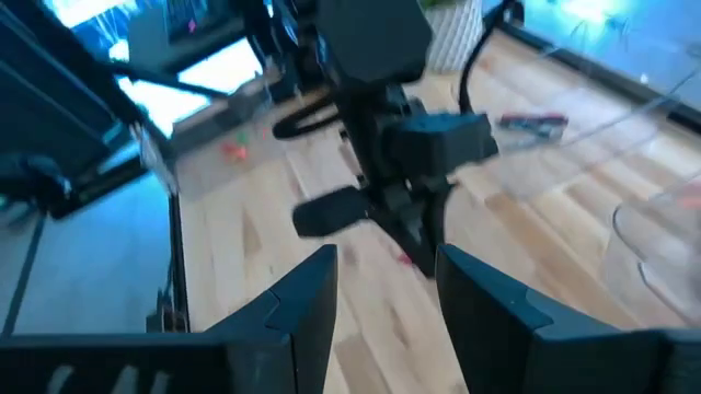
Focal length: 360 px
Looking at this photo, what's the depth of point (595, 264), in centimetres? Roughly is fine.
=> 40
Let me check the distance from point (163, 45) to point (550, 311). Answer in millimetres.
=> 1252
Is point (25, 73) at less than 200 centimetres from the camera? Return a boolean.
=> True
